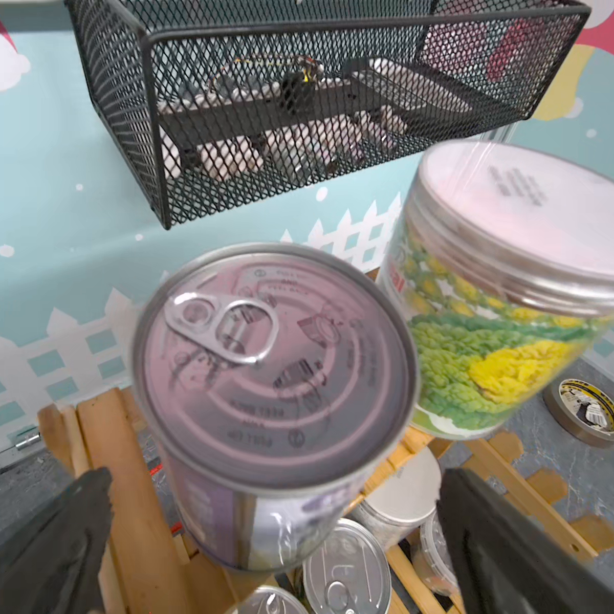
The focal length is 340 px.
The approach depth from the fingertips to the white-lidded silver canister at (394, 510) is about 11.8 cm.
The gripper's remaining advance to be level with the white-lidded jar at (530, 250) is 3.2 cm.
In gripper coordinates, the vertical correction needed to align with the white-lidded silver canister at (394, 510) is 18.9 cm down.
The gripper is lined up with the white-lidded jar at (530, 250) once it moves 7.5 cm right and 5.5 cm up.
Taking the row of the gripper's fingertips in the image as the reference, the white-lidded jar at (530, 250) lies above it.
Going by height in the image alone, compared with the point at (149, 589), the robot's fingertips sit higher.
